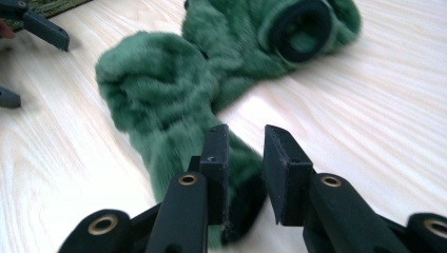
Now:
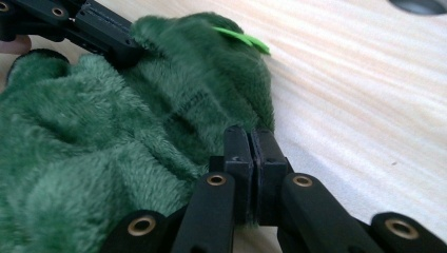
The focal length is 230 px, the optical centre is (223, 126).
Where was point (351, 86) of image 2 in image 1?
[379, 15]
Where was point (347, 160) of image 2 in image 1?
[379, 41]
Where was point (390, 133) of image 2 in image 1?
[402, 32]
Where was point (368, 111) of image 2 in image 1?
[389, 24]
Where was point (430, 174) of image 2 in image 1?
[423, 47]
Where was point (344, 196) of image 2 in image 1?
[379, 53]
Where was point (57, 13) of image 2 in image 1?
out of view
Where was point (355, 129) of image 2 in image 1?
[383, 30]
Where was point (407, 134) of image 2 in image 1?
[411, 33]
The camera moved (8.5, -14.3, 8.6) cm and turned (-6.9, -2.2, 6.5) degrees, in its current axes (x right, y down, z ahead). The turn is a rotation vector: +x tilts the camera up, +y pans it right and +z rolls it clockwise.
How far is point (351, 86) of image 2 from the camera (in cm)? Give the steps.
In image 1: (379, 15)
Lens distortion: small
With the camera's turn undone = (379, 15) rotated by (6.9, 2.2, -6.5) degrees = (388, -45)
Shift in y = -45 - 86 = -131 px
Pixels from centre = -45 - 126 = -171 px
Depth = (focal length * move down - pixels from centre * move ahead) / shift = (230 * (-14.3) - (-171) * 8.6) / (-131) = (-3289 - (-1470.6)) / (-131) = -1818.4 / (-131) = 13.9 cm
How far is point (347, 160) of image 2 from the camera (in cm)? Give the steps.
In image 1: (379, 41)
Lens distortion: small
With the camera's turn undone = (379, 41) rotated by (6.9, 2.2, -6.5) degrees = (389, -15)
Shift in y = -15 - 160 = -175 px
Pixels from centre = -15 - 126 = -141 px
Depth = (focal length * move down - pixels from centre * move ahead) / shift = (230 * (-14.3) - (-141) * 8.6) / (-175) = (-3289 - (-1212.6)) / (-175) = -2076.4 / (-175) = 11.9 cm
